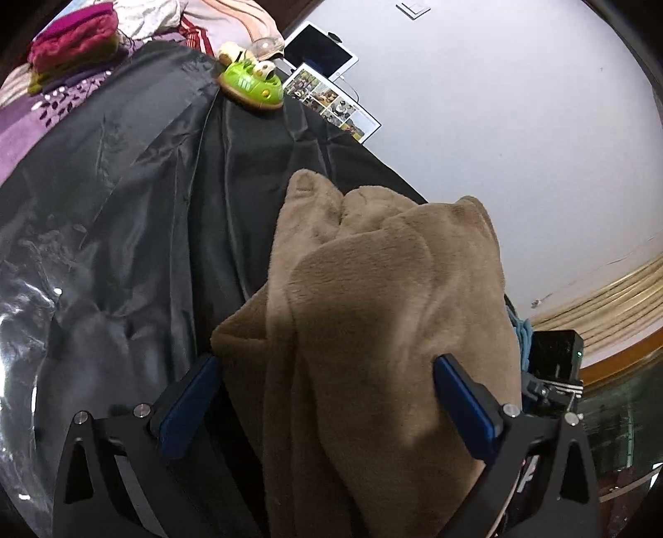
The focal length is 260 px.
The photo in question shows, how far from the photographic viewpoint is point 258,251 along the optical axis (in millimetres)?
157

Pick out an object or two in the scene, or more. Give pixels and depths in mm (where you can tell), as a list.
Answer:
- photo sheet (332, 103): 601 mm
- brown fleece garment (373, 289): 105 mm
- black cover (146, 186): 114 mm
- tablet (321, 51)
- green toy (252, 85): 194 mm

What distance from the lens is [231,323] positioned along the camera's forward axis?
11.0 centimetres

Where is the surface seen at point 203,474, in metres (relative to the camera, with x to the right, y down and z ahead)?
(-0.057, 0.089, 0.083)

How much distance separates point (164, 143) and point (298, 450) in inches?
7.82

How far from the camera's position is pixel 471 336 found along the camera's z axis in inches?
4.61

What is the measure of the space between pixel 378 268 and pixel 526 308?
5.725ft

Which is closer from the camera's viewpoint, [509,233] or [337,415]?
[337,415]

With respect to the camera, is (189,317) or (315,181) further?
(315,181)

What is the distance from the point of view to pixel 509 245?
103.7 cm

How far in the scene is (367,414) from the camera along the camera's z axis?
0.298 ft

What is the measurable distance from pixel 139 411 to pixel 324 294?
0.087 metres

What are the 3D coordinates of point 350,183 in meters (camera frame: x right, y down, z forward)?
(0.028, -0.113, 0.274)

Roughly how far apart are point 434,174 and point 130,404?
3.690 feet

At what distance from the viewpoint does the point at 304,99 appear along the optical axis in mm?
591

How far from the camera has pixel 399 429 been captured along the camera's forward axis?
88 mm

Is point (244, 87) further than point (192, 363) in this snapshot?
Yes

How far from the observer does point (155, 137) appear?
0.413ft
